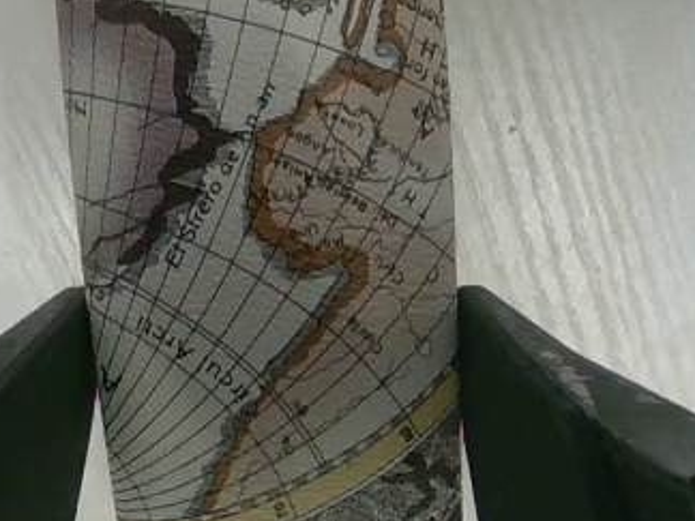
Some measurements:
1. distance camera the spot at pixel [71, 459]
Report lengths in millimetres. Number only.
114
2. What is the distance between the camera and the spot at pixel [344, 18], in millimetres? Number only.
113
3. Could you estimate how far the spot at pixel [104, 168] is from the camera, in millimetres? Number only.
116
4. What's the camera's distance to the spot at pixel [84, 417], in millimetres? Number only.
122
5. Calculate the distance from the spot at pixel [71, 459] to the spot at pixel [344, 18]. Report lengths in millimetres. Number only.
71
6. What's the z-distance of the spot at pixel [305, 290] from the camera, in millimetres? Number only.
119
